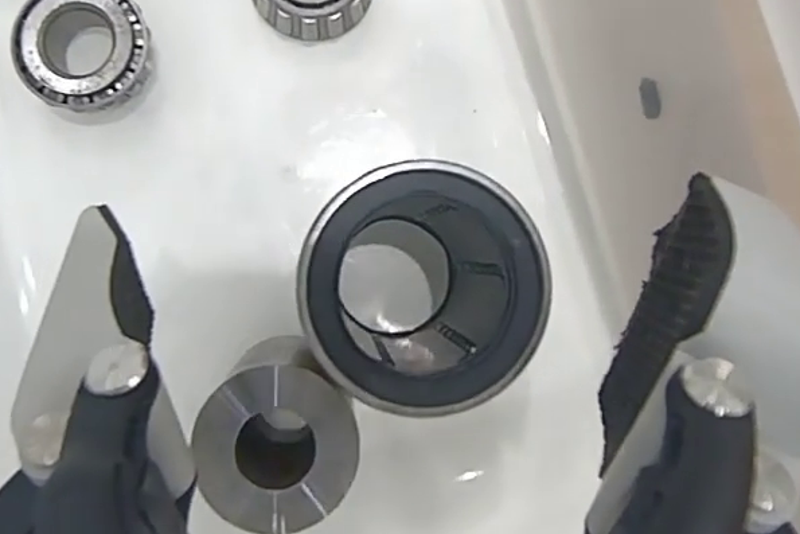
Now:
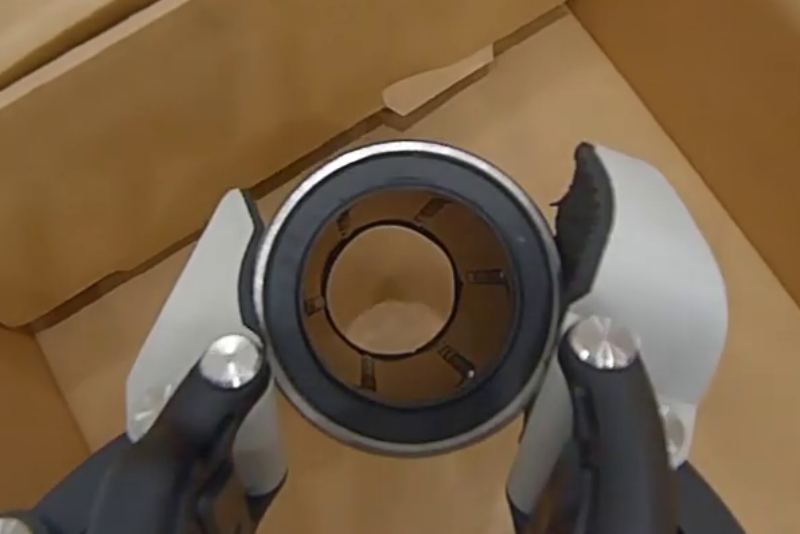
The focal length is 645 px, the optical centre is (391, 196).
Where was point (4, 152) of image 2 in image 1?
out of view
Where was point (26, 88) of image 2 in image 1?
out of view
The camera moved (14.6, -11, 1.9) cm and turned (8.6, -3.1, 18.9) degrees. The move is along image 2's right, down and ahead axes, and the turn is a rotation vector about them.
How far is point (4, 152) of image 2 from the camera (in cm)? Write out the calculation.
Match in image 1: out of view, so can't triangulate
Estimated depth ≈ 14.5 cm
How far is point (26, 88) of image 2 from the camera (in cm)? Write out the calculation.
Match in image 1: out of view, so can't triangulate
Estimated depth ≈ 13.9 cm
